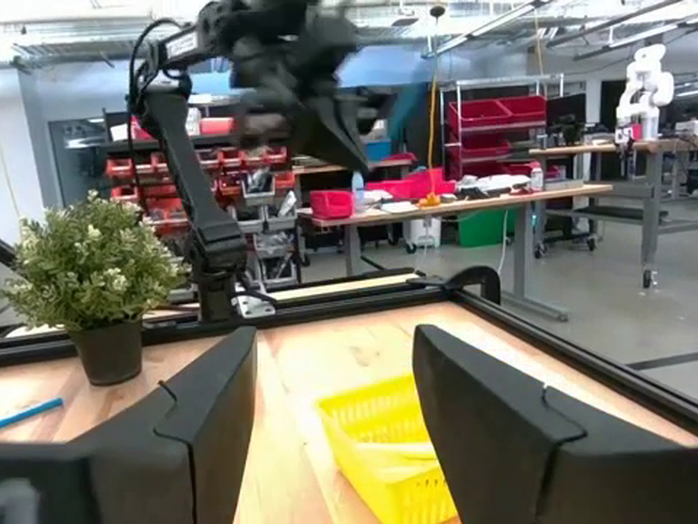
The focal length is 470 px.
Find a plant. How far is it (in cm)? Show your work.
Pixel: (98, 270)
Edge pixels: (7, 298), (156, 238)
Size in the image = √((156 - 7)² + (298 - 238)²) = 161 px
Real size ≈ 17.7 cm
Depth = focal length × real size / size in the image = 470 × 17.7 / 161 = 51.7 cm
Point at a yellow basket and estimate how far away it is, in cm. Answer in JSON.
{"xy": [371, 415], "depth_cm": 38.4}
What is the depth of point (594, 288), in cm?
326.6
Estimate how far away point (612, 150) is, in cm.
338.6
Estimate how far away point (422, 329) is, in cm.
10.1
